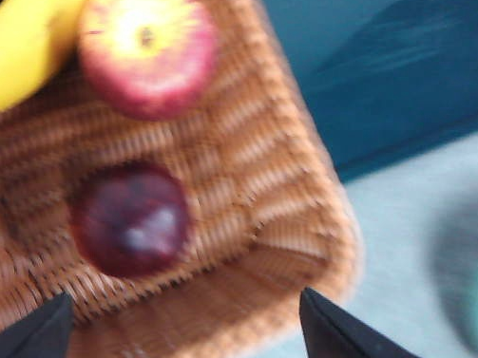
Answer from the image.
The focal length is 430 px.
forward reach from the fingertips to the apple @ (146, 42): 112 millimeters.
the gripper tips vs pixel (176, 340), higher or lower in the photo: Higher.
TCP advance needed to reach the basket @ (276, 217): 124 millimeters.
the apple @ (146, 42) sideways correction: Left by 20 millimeters.
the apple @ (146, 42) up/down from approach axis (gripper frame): Up by 69 millimeters.
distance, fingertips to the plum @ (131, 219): 75 millimeters.
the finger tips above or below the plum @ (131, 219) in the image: Below.
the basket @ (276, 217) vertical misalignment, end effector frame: Down by 26 millimeters.
